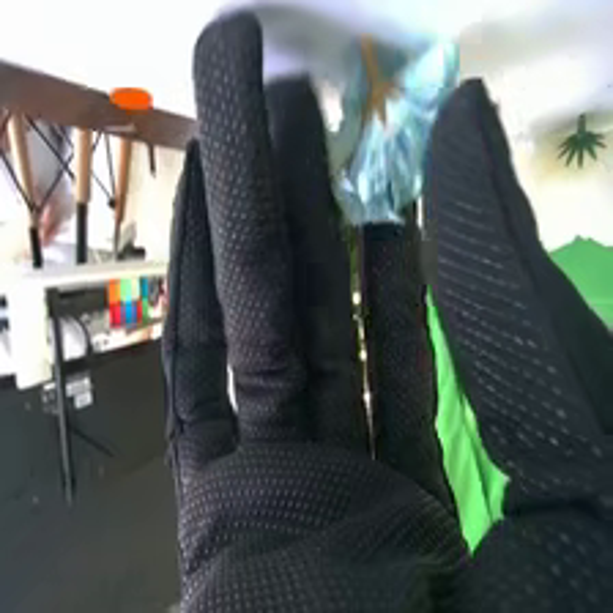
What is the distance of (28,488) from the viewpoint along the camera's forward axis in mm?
556

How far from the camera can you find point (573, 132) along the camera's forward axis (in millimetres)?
188

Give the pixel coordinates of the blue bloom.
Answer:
(395, 138)

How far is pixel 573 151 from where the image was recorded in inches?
7.45

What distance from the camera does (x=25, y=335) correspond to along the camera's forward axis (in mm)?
496

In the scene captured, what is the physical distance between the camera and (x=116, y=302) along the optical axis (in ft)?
1.94

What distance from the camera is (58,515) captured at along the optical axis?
1.892 feet

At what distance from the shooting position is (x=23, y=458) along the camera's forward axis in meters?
0.55
